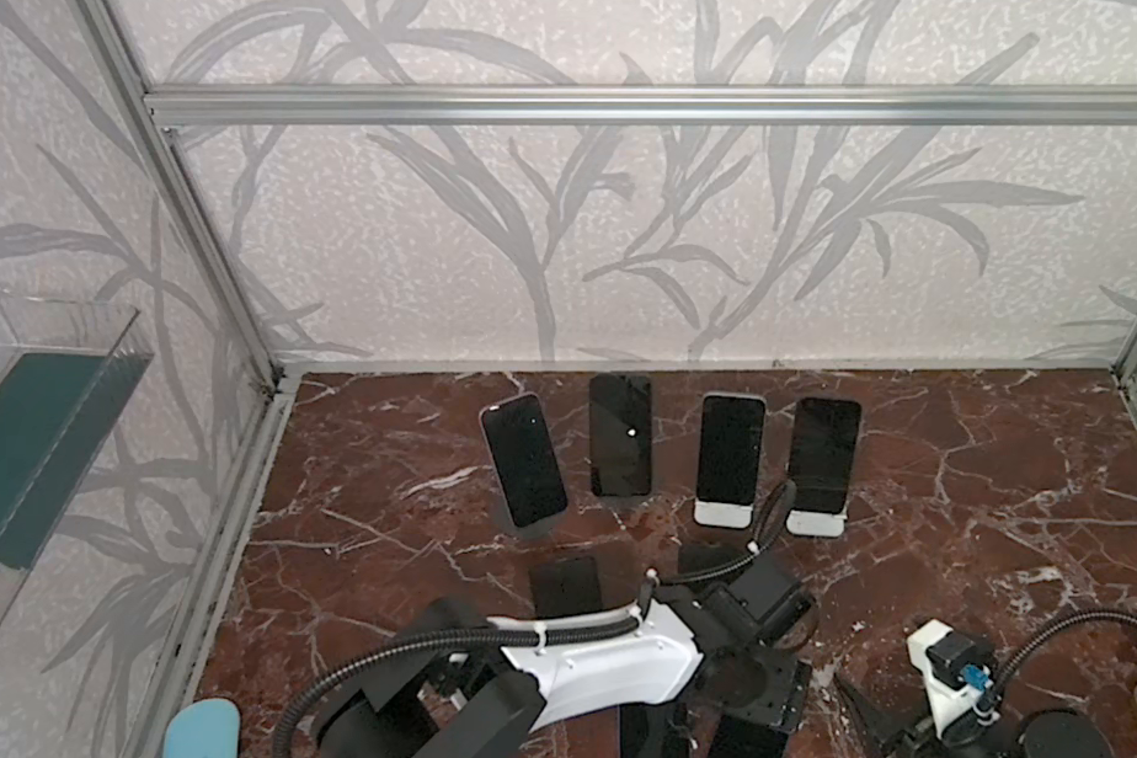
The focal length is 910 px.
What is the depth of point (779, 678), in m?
0.84
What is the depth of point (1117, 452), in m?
1.17
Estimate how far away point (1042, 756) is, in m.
0.63
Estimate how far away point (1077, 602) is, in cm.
102.0
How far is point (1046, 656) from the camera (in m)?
0.97
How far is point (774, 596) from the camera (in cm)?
75.1
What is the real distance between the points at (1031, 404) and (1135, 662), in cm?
37.9
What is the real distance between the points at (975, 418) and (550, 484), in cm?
57.1
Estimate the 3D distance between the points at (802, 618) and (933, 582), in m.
0.33
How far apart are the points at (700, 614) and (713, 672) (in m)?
0.05
